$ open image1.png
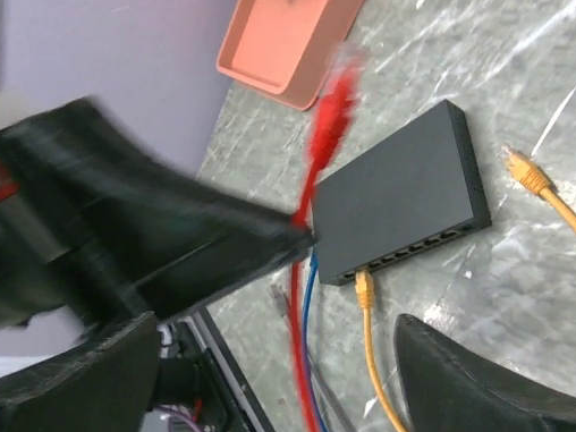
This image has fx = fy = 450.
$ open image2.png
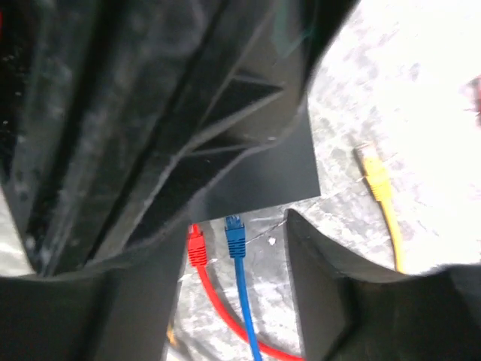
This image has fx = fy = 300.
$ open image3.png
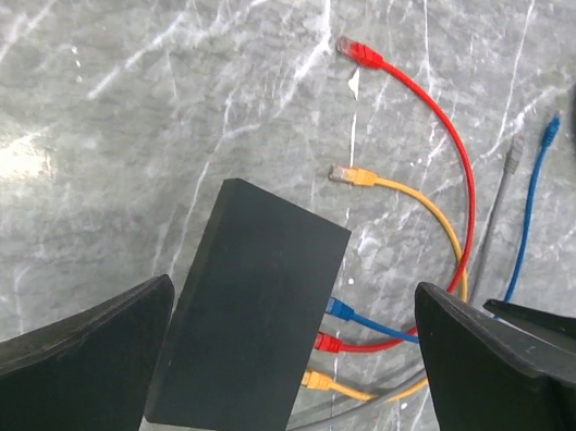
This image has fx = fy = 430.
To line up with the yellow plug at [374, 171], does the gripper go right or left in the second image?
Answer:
right
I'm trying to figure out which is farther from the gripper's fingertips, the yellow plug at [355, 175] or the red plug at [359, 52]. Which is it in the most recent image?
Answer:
the red plug
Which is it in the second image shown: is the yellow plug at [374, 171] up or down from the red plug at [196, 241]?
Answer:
up
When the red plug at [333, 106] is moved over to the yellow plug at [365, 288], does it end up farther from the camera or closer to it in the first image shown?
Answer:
farther
